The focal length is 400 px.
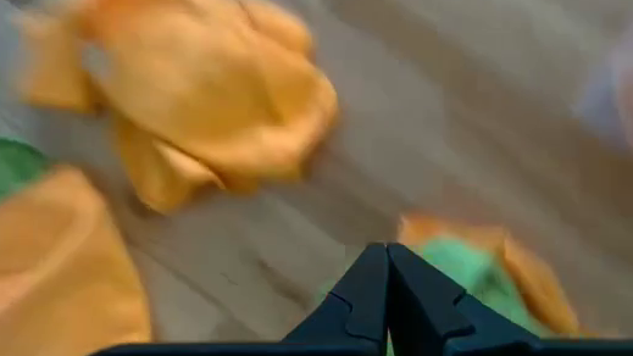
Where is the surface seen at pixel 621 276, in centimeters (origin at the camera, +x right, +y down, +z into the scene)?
(21.0, 6.8, 25.1)

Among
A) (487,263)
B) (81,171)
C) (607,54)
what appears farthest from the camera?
(81,171)

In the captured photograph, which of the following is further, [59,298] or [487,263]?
[59,298]

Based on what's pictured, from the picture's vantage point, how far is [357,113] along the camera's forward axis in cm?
28.8

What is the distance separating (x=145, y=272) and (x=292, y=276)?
0.376 feet

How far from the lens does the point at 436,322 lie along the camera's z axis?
0.202 ft

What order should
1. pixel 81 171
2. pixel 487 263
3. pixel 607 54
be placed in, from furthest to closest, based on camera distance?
1. pixel 81 171
2. pixel 607 54
3. pixel 487 263

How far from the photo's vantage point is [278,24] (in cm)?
28.3

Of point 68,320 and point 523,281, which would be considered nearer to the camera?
point 523,281

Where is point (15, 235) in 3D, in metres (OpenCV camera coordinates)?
(-0.201, 0.039, 0.281)

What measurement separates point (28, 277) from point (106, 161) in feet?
0.31

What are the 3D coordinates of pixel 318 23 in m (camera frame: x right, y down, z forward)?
(0.003, -0.113, 0.295)

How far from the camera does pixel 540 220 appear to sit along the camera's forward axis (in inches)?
10.33

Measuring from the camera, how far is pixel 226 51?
0.902 ft

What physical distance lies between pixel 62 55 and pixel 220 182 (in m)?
0.14

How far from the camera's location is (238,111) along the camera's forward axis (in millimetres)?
278

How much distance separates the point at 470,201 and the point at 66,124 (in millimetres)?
315

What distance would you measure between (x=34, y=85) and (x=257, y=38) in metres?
0.16

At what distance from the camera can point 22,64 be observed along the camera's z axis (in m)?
0.34

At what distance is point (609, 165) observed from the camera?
25.5 cm

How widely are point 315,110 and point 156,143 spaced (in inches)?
4.50

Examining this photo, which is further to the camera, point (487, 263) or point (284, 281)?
point (284, 281)

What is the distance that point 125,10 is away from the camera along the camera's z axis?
29.0 centimetres
